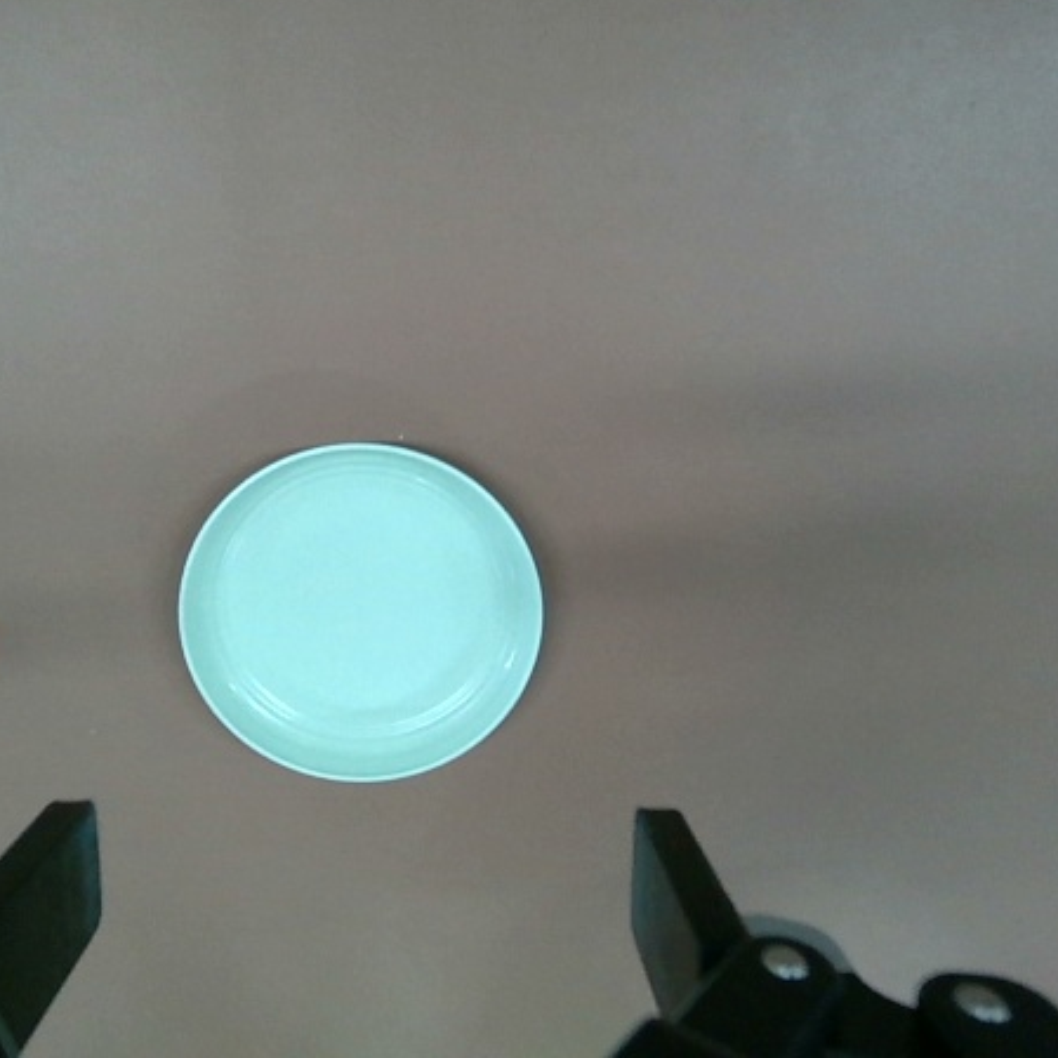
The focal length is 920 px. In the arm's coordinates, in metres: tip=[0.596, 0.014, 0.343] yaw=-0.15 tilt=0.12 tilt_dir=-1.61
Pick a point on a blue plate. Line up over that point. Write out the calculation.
Blue plate: pixel (364, 604)
Going straight down, the gripper lands at: (399, 464)
Gap right in the picture ≈ -0.021 m
Gap up in the picture ≈ -0.081 m
Picture right, in the arm's axes = (cos(yaw), sin(yaw)) = (cos(-0.15), sin(-0.15)) = (0.989, -0.149)
Picture up, in the arm's axes = (-sin(yaw), cos(yaw)) = (0.149, 0.989)
Move = gap right × picture right + gap up × picture up = -0.021 × (0.989, -0.149) + (-0.081) × (0.149, 0.989) = (-0.033, -0.077) m
Goal = tip + move = (0.596, 0.014) + (-0.033, -0.077) = (0.563, -0.063) m
Length of the move = √((-0.033)² + (-0.077)²) = 0.084 m
Lined up before moving (within 0.02 m)? 0.084 ≥ 0.02, so no
